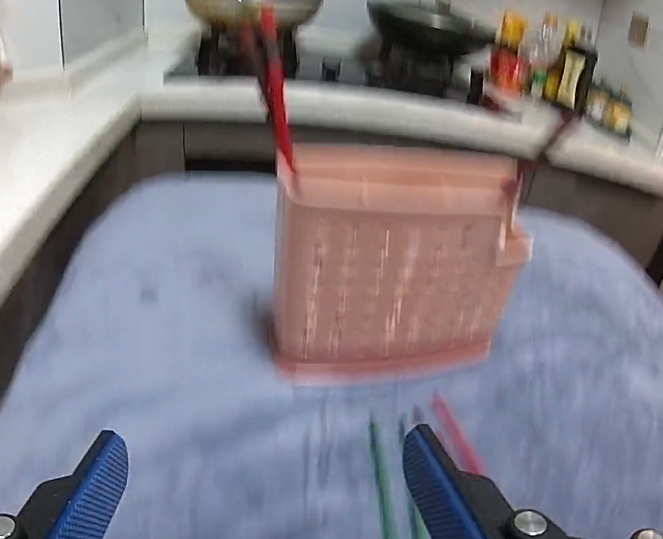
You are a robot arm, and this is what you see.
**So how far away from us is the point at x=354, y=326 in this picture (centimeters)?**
30.9

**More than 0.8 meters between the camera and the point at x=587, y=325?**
No.

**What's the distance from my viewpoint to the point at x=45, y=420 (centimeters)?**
25.7

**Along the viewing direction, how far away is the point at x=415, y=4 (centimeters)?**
98.5

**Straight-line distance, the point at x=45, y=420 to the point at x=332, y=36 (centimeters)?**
128.1

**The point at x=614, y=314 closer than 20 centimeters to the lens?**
No.

